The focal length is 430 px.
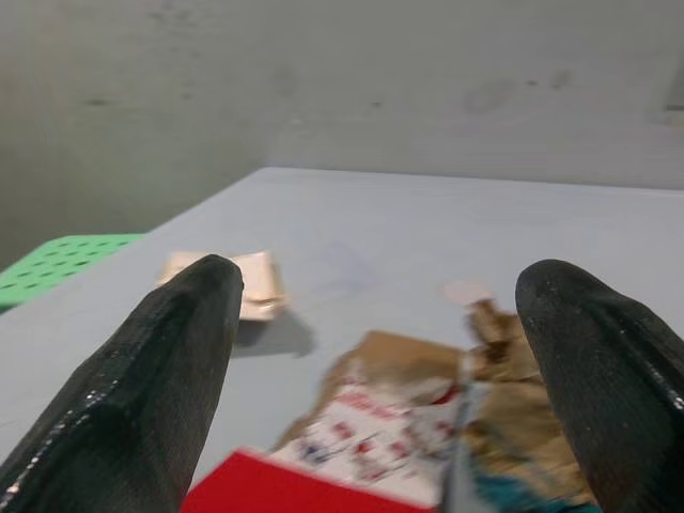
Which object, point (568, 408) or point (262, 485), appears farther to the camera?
point (262, 485)

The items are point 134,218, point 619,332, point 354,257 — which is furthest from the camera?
point 134,218

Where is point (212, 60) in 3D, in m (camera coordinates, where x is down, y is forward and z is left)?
(-0.356, 0.815, 0.245)

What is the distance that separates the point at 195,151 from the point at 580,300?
88.9 cm

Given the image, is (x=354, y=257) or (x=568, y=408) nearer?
(x=568, y=408)

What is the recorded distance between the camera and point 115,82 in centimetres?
85.2

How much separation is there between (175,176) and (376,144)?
42.1cm

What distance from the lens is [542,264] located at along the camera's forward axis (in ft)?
0.326

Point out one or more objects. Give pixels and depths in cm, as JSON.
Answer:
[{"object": "brown crumpled wrapper", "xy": [503, 374], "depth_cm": 20.6}, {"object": "red packet", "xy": [320, 481], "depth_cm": 21.2}]

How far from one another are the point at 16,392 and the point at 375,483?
9.52 inches

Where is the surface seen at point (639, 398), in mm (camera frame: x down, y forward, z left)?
(22, 63, -43)

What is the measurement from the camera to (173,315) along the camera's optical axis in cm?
7.0

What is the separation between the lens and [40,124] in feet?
3.058

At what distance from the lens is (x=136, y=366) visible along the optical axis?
60 mm

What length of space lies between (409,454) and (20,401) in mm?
246

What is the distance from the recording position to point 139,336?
6.5 centimetres

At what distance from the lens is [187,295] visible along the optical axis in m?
0.076

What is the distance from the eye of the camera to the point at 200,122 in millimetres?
851
